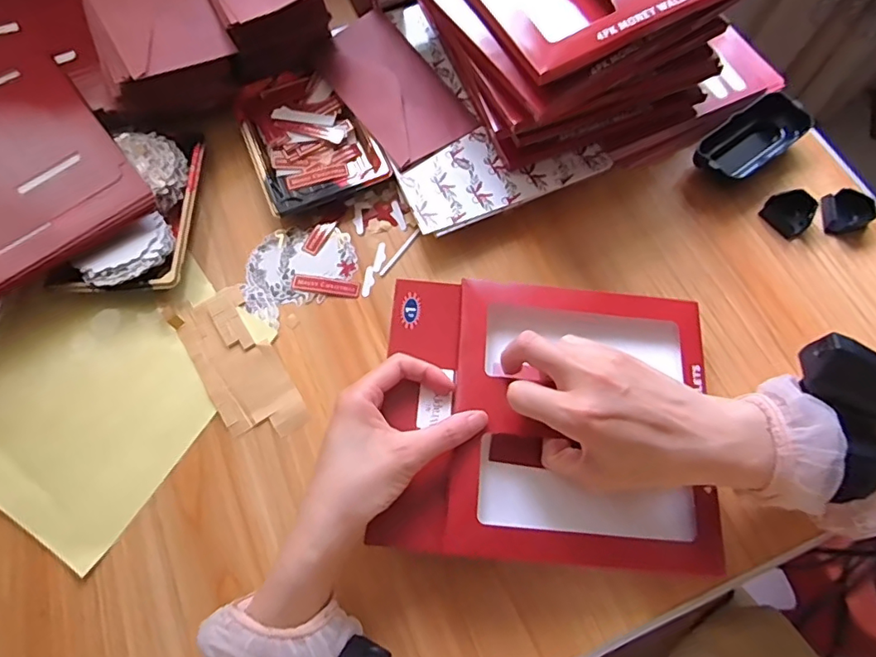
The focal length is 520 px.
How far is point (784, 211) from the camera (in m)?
0.452
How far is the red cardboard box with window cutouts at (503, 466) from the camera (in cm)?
37.3
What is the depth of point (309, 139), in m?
0.492
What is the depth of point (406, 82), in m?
0.501
